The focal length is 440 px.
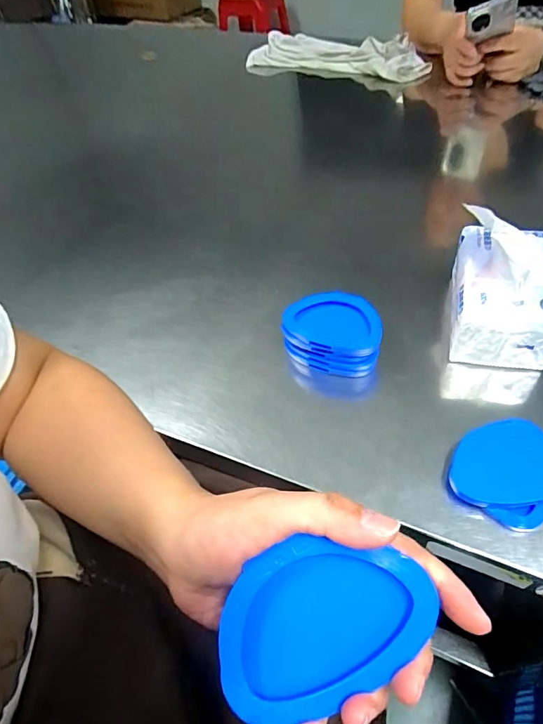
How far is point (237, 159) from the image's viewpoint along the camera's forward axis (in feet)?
5.02

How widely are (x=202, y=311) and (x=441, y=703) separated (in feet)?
2.87

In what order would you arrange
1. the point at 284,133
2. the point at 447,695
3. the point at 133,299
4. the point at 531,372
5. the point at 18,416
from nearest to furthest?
the point at 18,416 < the point at 531,372 < the point at 133,299 < the point at 447,695 < the point at 284,133

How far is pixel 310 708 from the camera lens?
0.549ft

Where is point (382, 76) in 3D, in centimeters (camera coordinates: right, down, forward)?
(22.2, -53.8, 88.7)

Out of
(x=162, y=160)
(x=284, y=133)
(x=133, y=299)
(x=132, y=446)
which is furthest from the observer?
(x=162, y=160)

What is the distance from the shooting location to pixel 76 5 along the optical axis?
2.34 meters

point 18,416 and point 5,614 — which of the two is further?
point 18,416

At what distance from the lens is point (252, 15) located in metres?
2.39

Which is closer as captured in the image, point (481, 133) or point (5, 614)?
point (5, 614)

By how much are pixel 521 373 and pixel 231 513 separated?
1.137ft

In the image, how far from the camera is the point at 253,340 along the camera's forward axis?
48.1 centimetres

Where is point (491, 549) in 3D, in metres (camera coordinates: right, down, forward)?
(0.168, 0.144, 0.306)

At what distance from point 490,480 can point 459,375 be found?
0.14 metres

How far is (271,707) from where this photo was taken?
6.75 inches

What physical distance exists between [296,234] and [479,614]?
1.75m

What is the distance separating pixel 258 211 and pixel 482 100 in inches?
38.52

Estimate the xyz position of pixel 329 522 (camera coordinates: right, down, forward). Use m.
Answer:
(0.025, 0.067, 0.173)

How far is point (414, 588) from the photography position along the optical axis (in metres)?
0.17

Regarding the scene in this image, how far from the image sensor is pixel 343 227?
178.2 cm

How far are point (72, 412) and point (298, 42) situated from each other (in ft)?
3.44

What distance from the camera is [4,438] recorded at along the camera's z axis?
298 mm

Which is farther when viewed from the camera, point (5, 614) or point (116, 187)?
point (116, 187)
